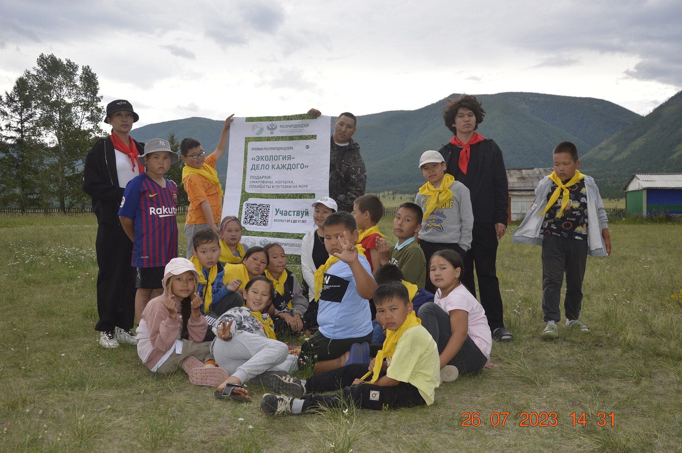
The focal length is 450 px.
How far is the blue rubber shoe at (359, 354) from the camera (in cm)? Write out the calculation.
Opposite edges: (346, 361), (369, 361)
Real span across the view: about 19.6 cm
Span in the image = 369 - 346 = 23 px
Depth = focal length * real span / span in the image = 450 * 19.6 / 23 = 383.5 cm
